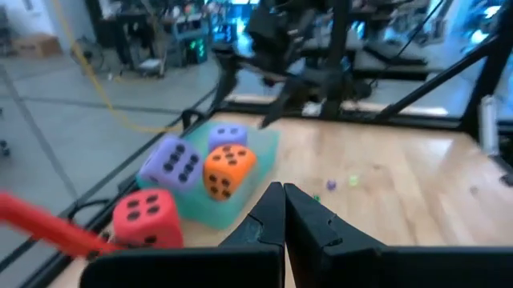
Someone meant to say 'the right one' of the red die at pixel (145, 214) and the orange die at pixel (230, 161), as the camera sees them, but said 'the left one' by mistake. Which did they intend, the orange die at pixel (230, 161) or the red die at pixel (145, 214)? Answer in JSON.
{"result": "the orange die"}

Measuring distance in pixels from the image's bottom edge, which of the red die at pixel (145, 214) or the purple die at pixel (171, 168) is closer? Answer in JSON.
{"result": "the red die"}

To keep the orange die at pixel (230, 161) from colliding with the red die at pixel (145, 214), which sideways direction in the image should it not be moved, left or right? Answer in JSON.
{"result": "left"}

